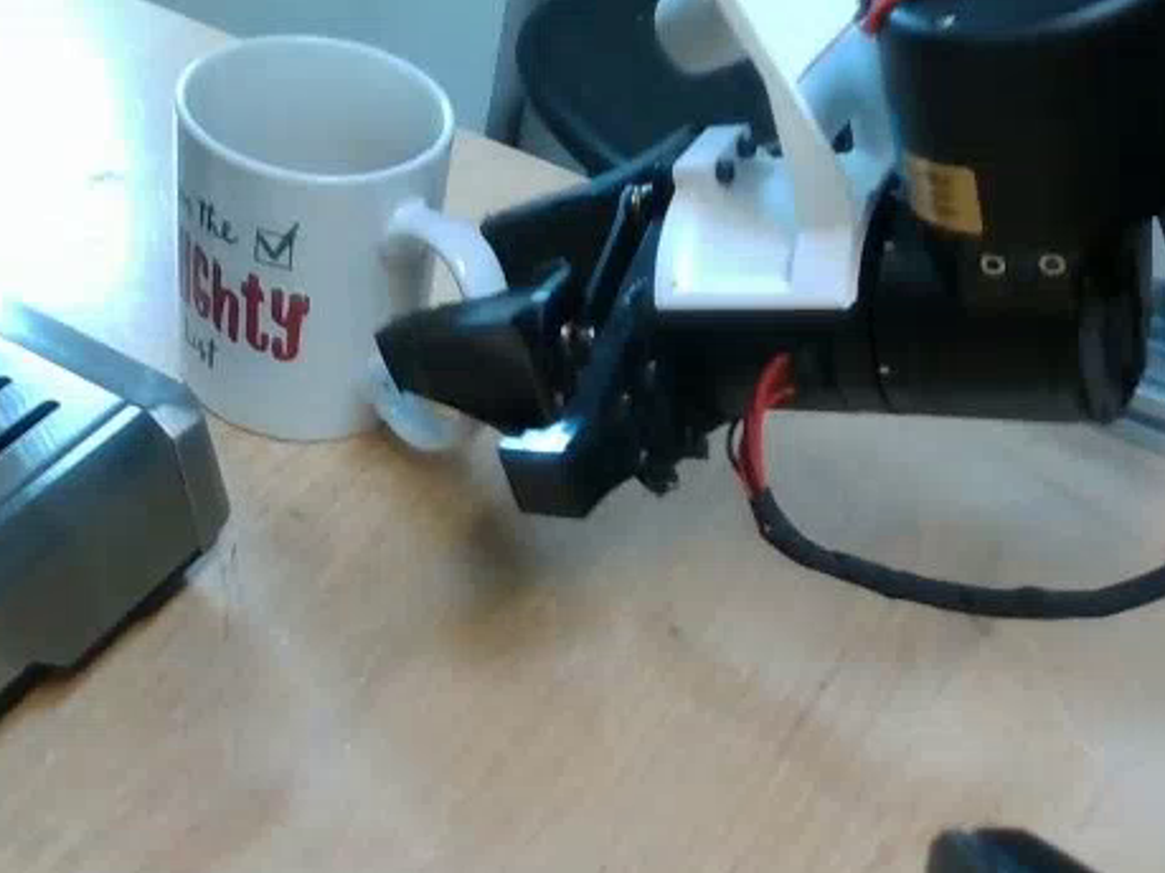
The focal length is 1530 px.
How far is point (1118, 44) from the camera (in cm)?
27.1
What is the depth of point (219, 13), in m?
1.327
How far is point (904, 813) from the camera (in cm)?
40.6
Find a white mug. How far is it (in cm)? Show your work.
Pixel: (318, 138)
Edges: (337, 40), (343, 434)
Apparent span = sqrt((343 - 337)^2 + (434 - 40)^2) = 394 px
Real span: about 11.9 cm
Depth = focal length * real span / apparent span = 1530 * 11.9 / 394 = 46.2 cm
